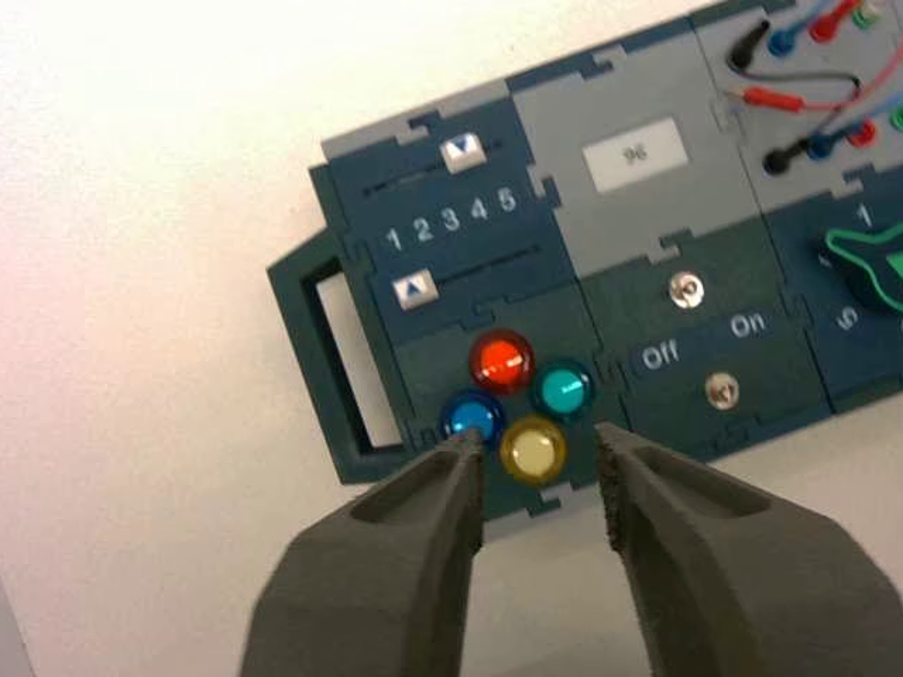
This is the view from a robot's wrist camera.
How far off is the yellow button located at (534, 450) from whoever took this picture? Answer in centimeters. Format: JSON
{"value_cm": 30.0}
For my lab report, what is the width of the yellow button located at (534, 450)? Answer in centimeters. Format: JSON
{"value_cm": 3.4}
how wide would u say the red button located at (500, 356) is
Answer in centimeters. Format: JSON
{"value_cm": 3.1}
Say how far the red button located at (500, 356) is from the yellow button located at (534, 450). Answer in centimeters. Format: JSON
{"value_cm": 4.9}
